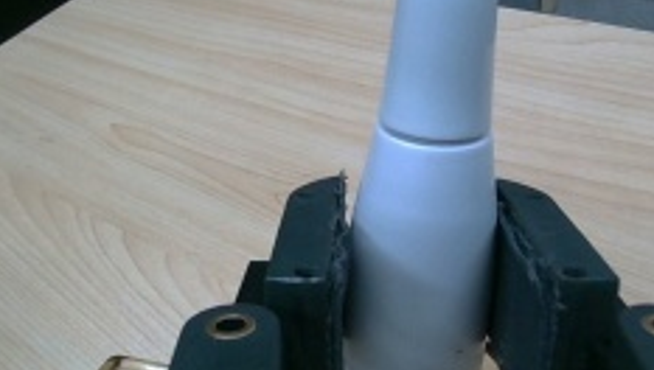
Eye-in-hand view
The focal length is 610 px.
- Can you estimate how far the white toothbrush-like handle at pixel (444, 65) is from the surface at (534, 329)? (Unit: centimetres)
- roughly 3.6 cm
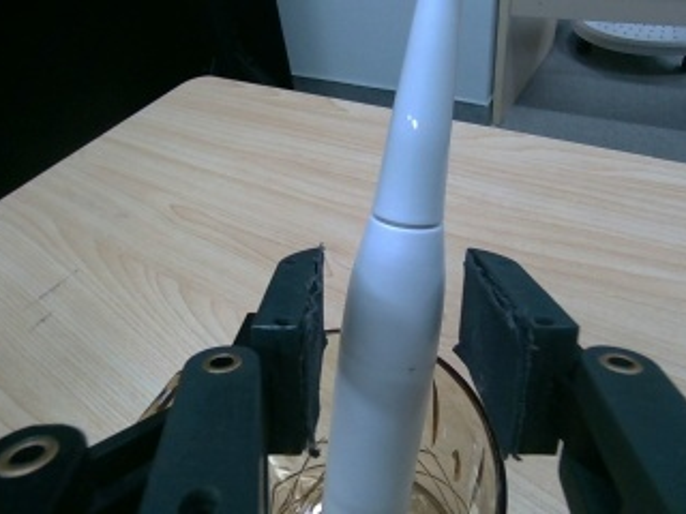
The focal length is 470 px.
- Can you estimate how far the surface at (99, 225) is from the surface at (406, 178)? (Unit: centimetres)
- roughly 33.5 cm
